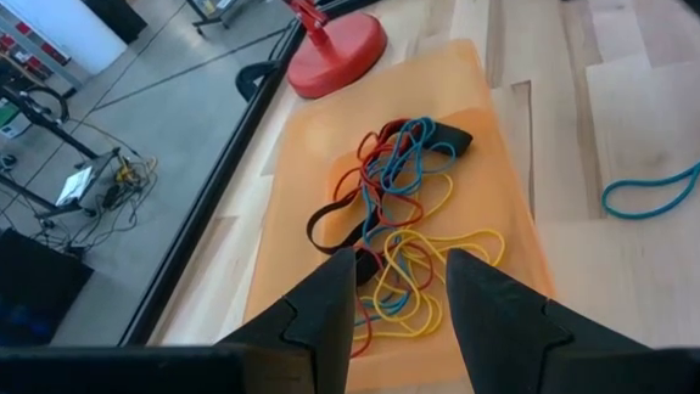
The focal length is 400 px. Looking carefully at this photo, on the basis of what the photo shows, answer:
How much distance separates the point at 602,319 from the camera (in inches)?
8.35

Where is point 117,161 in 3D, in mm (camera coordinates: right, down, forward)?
(-1725, -267, 2984)

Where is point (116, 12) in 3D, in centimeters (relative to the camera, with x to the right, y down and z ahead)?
(-281.5, -222.4, 482.9)

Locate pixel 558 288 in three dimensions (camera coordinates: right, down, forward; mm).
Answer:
(127, 56, 233)

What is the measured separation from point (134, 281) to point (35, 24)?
13.586 ft

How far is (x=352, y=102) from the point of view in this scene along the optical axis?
399mm

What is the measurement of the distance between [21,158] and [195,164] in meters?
3.015

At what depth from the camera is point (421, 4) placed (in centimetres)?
53.4

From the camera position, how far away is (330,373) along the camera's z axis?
70 mm

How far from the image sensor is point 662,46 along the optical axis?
0.298m

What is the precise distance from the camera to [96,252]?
2505 mm

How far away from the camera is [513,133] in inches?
12.74

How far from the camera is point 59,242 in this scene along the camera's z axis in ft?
8.913

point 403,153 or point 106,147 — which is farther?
point 106,147

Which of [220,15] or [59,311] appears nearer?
[59,311]

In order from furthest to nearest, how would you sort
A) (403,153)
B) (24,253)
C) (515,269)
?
(24,253)
(403,153)
(515,269)

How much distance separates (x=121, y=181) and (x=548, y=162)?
3.101 meters

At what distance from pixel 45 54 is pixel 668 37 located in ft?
20.486

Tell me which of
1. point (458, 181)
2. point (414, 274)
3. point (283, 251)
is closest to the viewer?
point (414, 274)

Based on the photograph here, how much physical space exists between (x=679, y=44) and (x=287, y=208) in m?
0.364

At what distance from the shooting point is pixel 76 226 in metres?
2.855

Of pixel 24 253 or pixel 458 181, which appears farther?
pixel 24 253

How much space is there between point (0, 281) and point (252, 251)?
7.779ft
